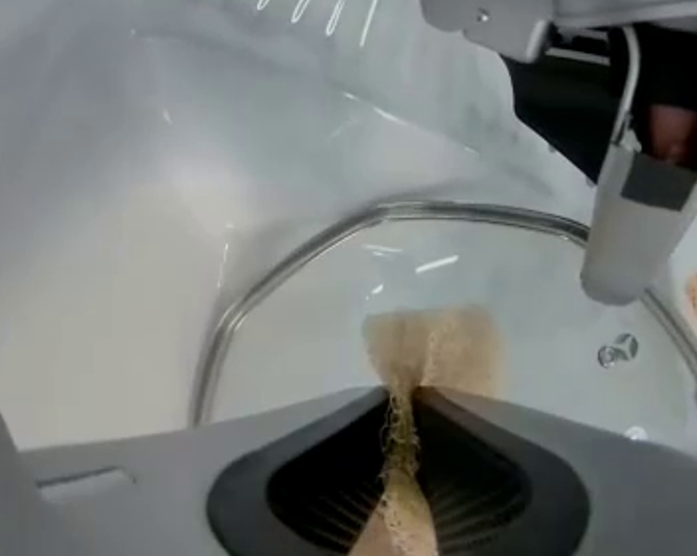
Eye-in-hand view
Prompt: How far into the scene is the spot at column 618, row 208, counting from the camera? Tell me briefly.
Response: 6.8 centimetres, roughly.

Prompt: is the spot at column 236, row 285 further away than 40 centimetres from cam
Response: no

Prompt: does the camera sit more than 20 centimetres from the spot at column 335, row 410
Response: no

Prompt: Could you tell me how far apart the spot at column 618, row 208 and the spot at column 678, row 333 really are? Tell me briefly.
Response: Roughly 11.6 centimetres in a straight line.

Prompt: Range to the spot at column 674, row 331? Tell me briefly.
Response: Looks like 10.5 centimetres.

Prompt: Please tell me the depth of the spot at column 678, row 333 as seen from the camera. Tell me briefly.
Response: Approximately 10.4 centimetres.

